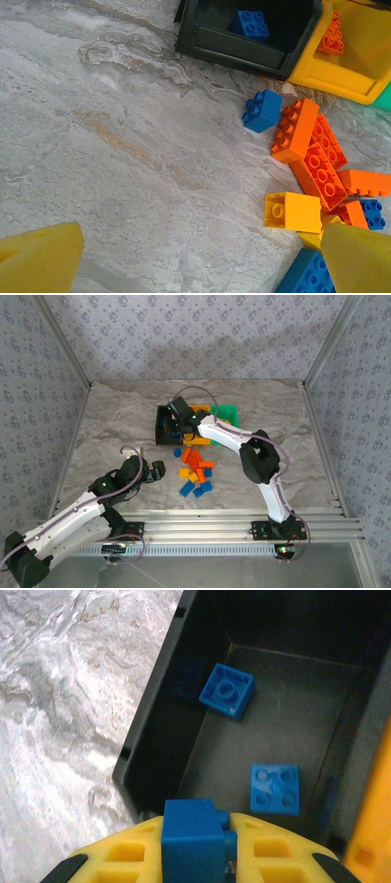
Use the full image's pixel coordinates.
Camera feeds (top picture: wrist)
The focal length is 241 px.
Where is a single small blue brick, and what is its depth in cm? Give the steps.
Pixel: (263, 110)
Opposite edges: (256, 132), (269, 89)
Size in the image = √((269 - 256)² + (132 - 89)²) = 45 px
True size ≈ 4.5 cm
Depth = focal length · true size / size in the image = 241 · 4.5 / 45 = 24.1 cm
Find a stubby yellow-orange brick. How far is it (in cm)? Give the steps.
Pixel: (293, 212)
Opposite edges: (291, 229), (296, 193)
Size in the image = √((296 - 291)² + (229 - 193)²) = 36 px
True size ≈ 3.1 cm
Depth = focal length · true size / size in the image = 241 · 3.1 / 36 = 20.8 cm
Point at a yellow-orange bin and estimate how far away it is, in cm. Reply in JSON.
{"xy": [333, 85], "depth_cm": 26.0}
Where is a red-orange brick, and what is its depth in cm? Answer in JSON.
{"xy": [333, 35], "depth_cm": 30.2}
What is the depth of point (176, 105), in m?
0.229
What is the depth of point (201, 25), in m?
0.206
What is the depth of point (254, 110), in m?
0.224
